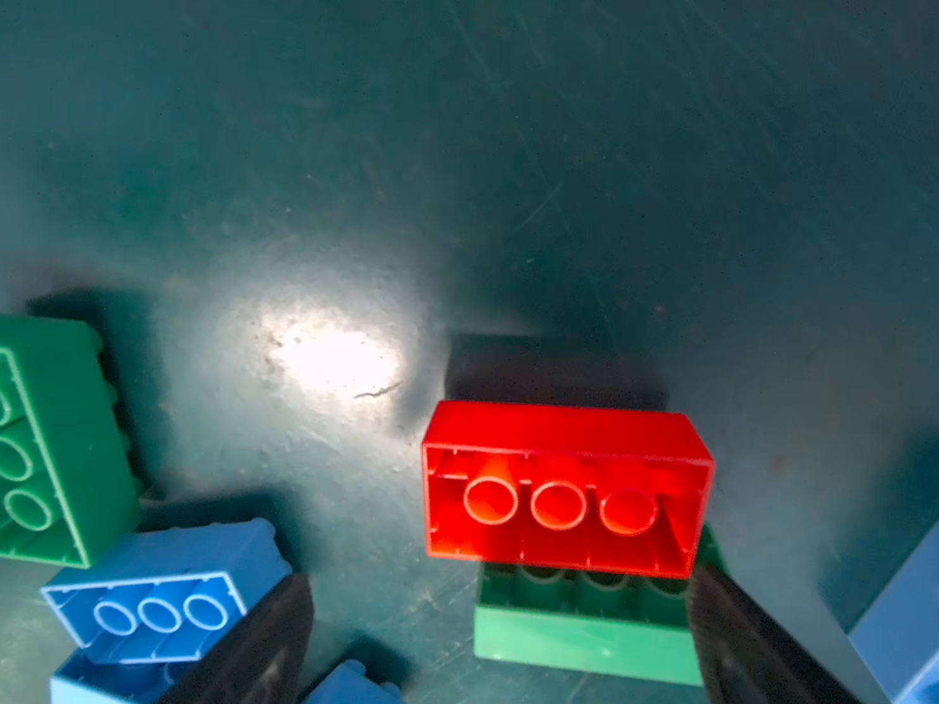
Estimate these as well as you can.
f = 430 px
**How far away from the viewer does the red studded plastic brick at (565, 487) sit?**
9.9 cm.

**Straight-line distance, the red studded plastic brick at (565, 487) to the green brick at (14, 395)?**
13.7 cm.

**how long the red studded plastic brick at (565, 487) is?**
6.3 cm.

